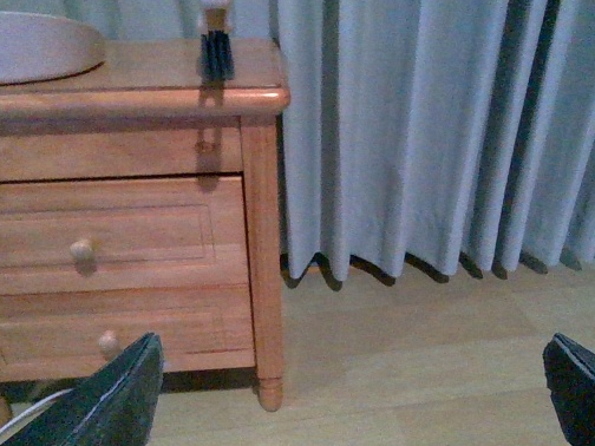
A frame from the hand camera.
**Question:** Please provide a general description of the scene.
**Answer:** A wooden piece of furniture with drawers and round knobs stands on a light brown floor, with a few items resting on top of it. A pleated blue-grey curtain hangs beside and behind it. Dark gripper fingers are visible at the lower left and right edges of the view.

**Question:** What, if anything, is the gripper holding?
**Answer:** Nothing; it appears empty

**Question:** Could you work out the distance between the brush near x=215, y=31 and the spot at x=370, y=234? Roughly is fine.
**Answer:** 54 cm

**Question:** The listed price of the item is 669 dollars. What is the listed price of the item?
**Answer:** 669 dollars

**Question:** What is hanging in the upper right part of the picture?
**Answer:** A pale blue-grey curtain

**Question:** What's the depth to the spot at x=503, y=53? Roughly is fine.
**Answer:** 84 cm

**Question:** I need to know: is the brush near x=215, y=31 nearer the camera than the spot at x=594, y=79 is? Write 1 for yes and 0 for no.
**Answer:** 1

